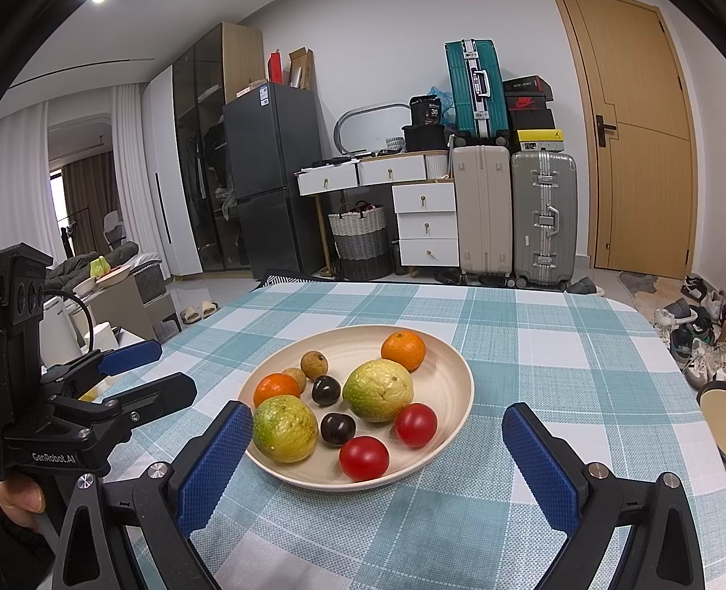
Of the green citrus near <284, 428> and the table near <537, 336>, the one sitting further away is the table.
Of pixel <558, 290> and the plate near <454, 375>, the one sitting further away is pixel <558, 290>.
Of pixel <548, 127> and pixel <402, 87>, the one sitting further away is pixel <402, 87>.
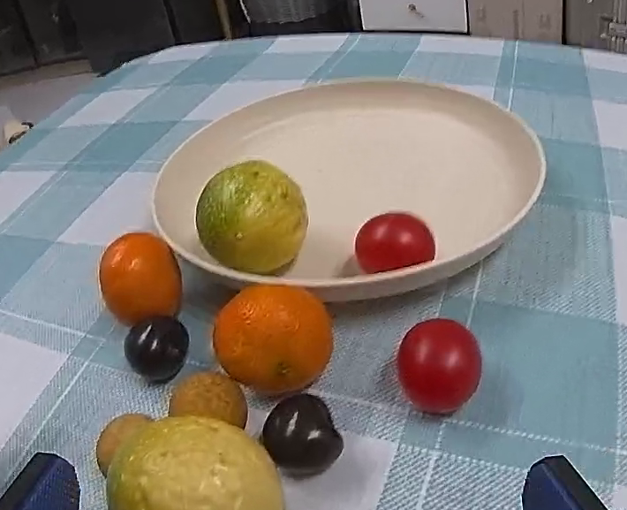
Of pixel <71, 223> and the yellow fruit near <193, 501>, the one sitting further away is pixel <71, 223>.
Of pixel <258, 117> and pixel <214, 454>, the one sitting further away is pixel <258, 117>.
Of pixel <69, 104> and pixel <526, 11>, the one sitting further away is pixel <526, 11>.
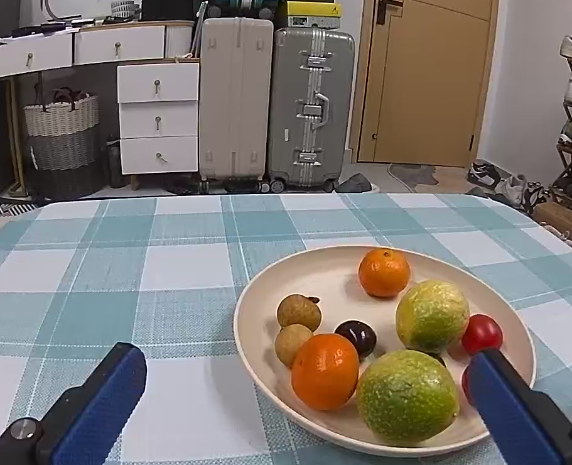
Of pixel <564, 403> and pixel <367, 54>, the one sitting further away is pixel <367, 54>.
Of pixel <388, 52> and the tablecloth near <97, 281>, the one sitting further away is pixel <388, 52>.
Of the cream plate near <253, 281> and pixel <182, 147>, the one sitting further away is pixel <182, 147>.
